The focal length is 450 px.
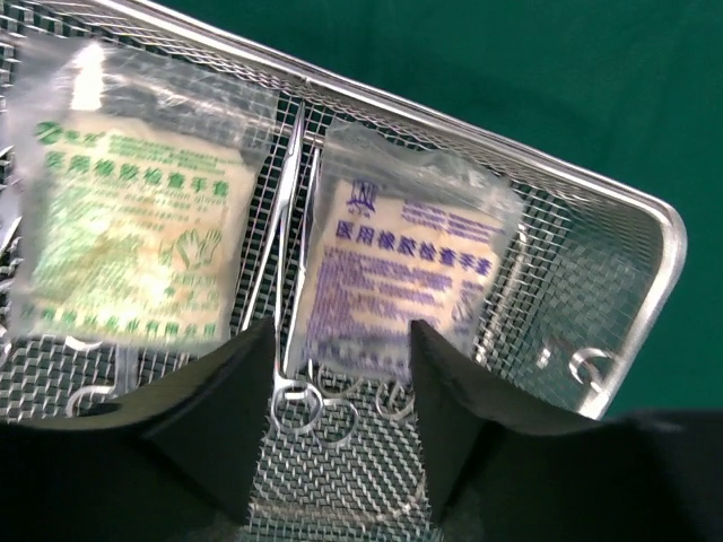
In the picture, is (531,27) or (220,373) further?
(531,27)

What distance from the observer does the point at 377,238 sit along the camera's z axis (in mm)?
197

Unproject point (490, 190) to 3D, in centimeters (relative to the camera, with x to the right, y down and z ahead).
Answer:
(6.3, -4.1, 21.1)

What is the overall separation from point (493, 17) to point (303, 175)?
110mm

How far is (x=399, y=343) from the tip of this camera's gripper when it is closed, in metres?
0.064

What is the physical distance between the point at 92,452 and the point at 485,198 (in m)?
0.193

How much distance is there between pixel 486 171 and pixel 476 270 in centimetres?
4.7

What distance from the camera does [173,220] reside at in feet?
0.579

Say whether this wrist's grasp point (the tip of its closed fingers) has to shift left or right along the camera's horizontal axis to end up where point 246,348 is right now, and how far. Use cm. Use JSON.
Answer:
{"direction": "left", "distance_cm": 2.3}

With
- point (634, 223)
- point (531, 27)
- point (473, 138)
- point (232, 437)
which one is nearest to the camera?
point (232, 437)

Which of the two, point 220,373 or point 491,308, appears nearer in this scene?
point 220,373

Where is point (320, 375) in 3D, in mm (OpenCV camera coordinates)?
(-21, 52, 235)

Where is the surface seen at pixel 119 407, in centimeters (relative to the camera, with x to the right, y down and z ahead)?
(-4.1, 2.2, 7.5)

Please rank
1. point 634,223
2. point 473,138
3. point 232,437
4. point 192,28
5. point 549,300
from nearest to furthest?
point 232,437, point 192,28, point 473,138, point 634,223, point 549,300

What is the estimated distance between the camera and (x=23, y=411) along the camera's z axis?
0.706 ft

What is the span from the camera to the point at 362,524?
27.9 cm

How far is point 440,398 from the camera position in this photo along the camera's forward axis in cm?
8.7

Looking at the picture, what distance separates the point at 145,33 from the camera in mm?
166

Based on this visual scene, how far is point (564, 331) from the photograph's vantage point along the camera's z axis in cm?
21.2

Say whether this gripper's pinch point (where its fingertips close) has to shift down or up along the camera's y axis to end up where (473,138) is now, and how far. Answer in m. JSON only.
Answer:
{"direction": "up", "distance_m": 0.064}

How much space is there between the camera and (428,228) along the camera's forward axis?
20.0cm

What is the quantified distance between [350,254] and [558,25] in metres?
0.143

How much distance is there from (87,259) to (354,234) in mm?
107

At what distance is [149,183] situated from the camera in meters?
0.173

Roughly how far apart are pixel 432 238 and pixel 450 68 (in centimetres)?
7.8

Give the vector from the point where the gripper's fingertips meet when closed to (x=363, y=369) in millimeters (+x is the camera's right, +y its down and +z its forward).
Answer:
(7, 27, 61)

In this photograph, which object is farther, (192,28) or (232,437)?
(192,28)
